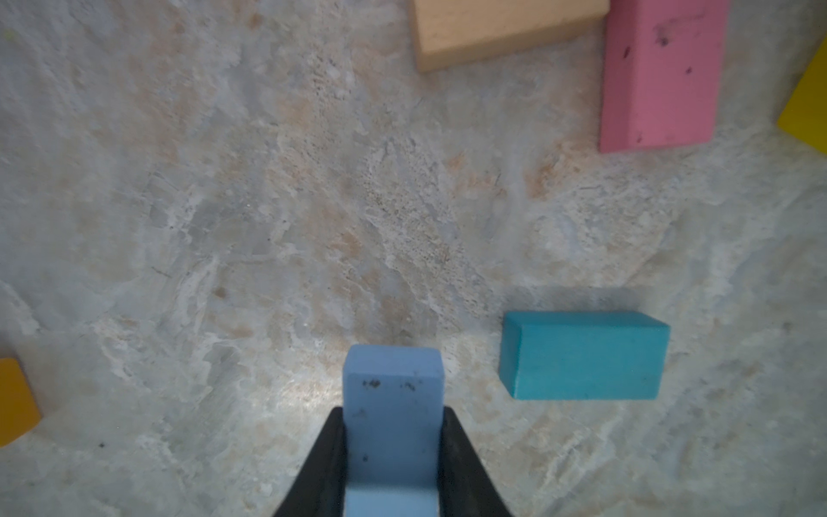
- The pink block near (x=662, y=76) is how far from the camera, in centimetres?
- The camera is 9.6 centimetres from the pink block near (x=662, y=76).
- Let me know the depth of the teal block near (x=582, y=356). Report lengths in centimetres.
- 11.2 centimetres or so.
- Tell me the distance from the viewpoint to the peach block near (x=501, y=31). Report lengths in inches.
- About 3.6 inches.
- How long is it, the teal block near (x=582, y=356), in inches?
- I'd put the teal block near (x=582, y=356) at 2.5 inches.
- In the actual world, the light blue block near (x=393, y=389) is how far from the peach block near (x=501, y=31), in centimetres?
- Around 10.7 centimetres, point to point.
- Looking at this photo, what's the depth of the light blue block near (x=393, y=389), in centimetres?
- About 7.9 centimetres from the camera.
